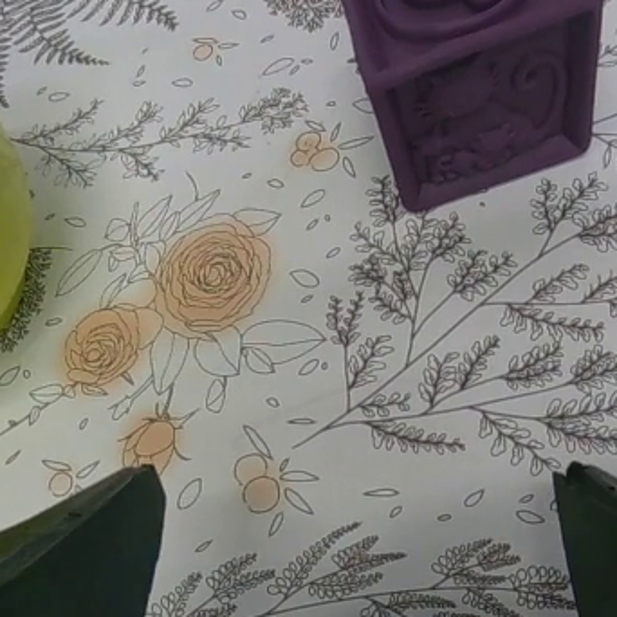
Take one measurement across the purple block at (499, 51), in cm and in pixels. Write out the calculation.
True size ≈ 5.4 cm
Edge pixels: (366, 87), (600, 24)
Size in the image = √((600 − 366)² + (87 − 24)²) = 242 px
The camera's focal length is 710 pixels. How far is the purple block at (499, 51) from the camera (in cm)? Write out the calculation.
Depth = focal length × true size ÷ size in the image = 710 × 5.4 ÷ 242 = 15.8 cm
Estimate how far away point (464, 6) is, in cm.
16.3
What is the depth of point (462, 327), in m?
0.191
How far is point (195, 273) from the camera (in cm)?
21.9
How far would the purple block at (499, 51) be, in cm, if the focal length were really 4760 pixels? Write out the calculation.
Depth = focal length × true size ÷ size in the image = 4760 × 5.4 ÷ 242 = 106.2 cm
